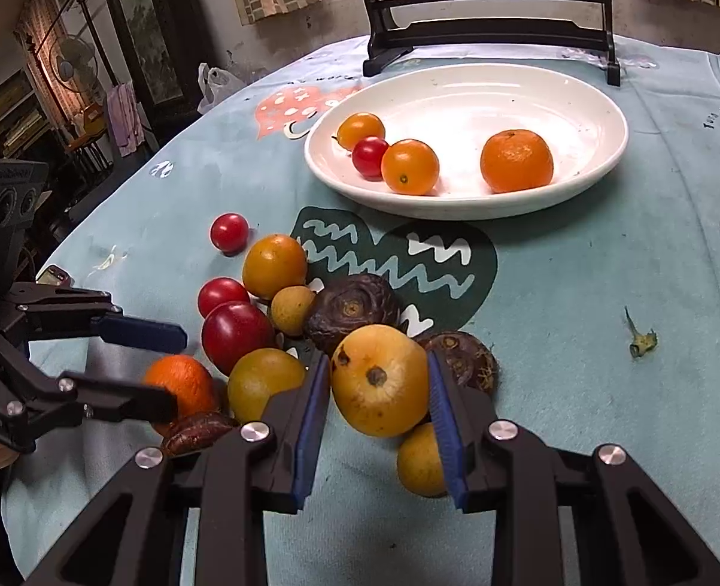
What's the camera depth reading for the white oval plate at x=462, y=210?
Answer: 0.183 m
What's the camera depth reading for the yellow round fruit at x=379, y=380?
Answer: 0.114 m
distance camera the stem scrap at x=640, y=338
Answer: 0.132 m
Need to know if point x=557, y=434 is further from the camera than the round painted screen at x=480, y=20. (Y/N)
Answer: N
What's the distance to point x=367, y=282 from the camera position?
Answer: 0.181 m
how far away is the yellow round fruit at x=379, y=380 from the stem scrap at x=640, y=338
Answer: 0.122 m
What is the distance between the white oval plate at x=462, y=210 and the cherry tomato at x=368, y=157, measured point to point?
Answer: 0.095 m
